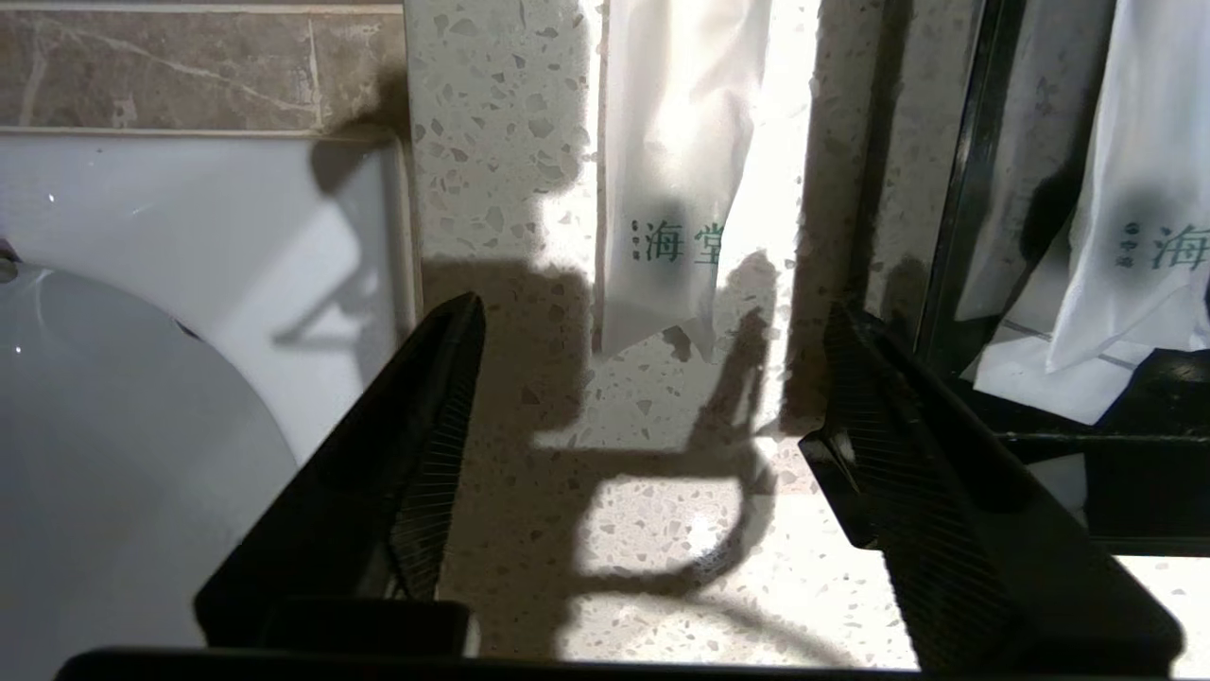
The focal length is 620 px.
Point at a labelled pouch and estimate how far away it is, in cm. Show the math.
Position in the image: (686, 45)
Endpoints: (606, 174), (739, 179)
Size in the image = sqrt((739 - 606)^2 + (179 - 174)^2) = 133 px
Physical size: about 3.2 cm
Distance from the camera = focal length * physical size / size in the image = 620 * 3.2 / 133 = 14.9 cm
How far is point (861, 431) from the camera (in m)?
0.109
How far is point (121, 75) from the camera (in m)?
0.379
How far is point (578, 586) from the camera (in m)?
0.190
